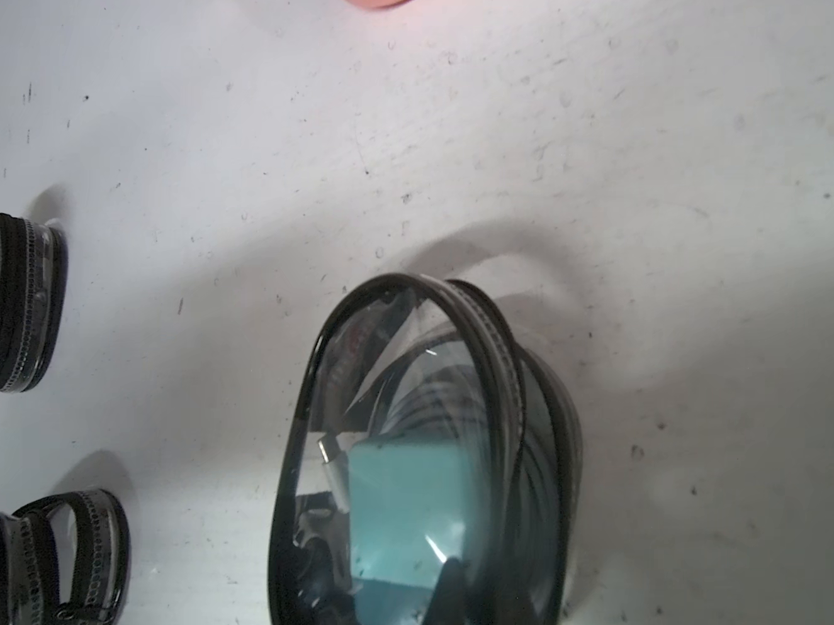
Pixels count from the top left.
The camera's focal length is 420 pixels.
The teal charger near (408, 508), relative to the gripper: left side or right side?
Left.
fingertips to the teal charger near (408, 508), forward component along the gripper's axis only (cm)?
1.3 cm.
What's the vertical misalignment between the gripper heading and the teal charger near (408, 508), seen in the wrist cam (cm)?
Up by 0.7 cm.
